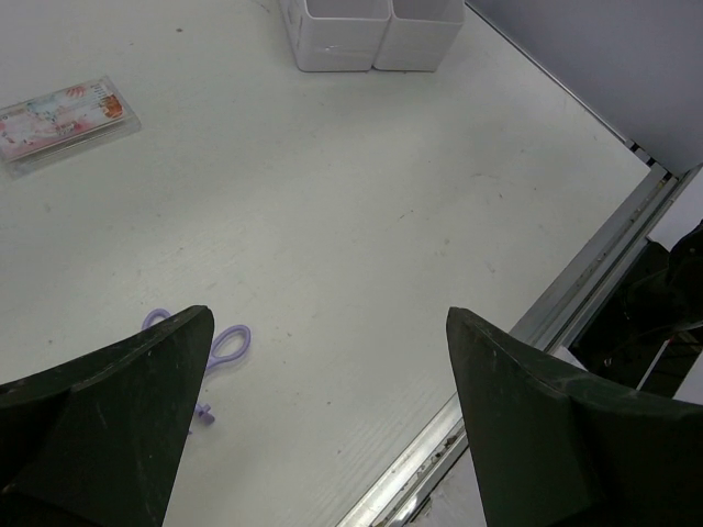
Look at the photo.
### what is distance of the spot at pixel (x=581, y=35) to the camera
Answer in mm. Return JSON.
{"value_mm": 597}

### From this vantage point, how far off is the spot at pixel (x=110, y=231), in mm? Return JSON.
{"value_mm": 370}

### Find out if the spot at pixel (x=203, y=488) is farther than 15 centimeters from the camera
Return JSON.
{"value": true}

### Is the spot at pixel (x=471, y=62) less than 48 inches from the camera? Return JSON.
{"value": true}

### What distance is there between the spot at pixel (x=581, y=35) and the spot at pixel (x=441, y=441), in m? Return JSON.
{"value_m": 0.584}

